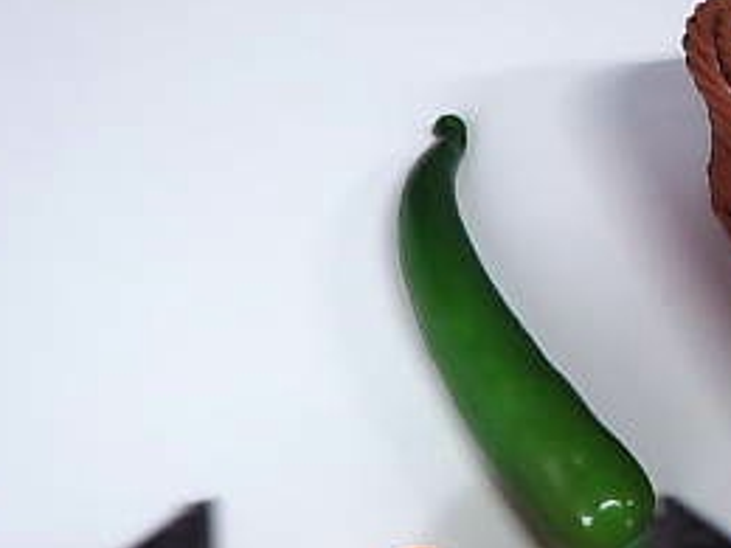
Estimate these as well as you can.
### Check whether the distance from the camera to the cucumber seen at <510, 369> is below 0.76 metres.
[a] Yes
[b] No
a

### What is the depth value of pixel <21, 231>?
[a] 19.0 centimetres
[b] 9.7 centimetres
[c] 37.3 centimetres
c

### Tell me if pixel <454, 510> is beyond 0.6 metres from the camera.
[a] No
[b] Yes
a

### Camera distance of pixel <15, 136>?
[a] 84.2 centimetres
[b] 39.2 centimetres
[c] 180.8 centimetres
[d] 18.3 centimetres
b

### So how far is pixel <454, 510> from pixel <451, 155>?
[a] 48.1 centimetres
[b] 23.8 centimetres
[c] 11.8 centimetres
c

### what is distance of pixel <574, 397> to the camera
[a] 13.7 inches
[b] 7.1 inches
a

